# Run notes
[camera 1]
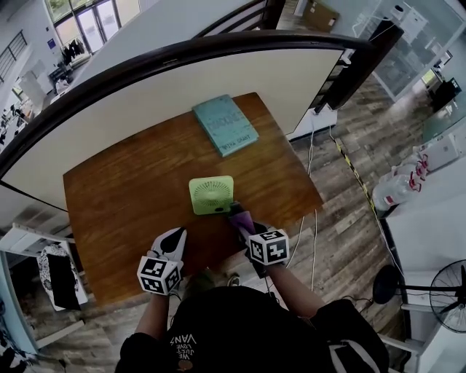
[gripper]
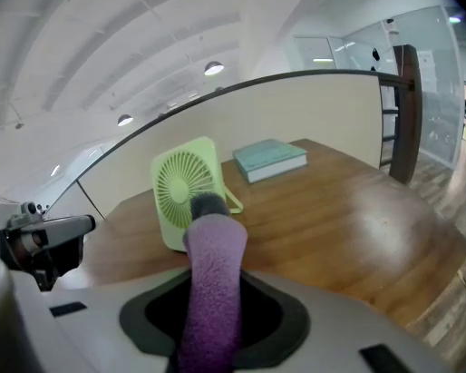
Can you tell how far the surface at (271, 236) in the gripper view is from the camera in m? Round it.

0.19

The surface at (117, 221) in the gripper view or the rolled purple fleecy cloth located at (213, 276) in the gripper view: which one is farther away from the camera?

surface at (117, 221) in the gripper view

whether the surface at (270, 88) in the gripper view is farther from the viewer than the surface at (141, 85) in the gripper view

Nope

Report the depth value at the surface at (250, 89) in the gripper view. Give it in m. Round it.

0.46

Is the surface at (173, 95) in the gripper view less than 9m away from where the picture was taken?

Yep

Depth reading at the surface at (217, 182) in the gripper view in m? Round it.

0.17

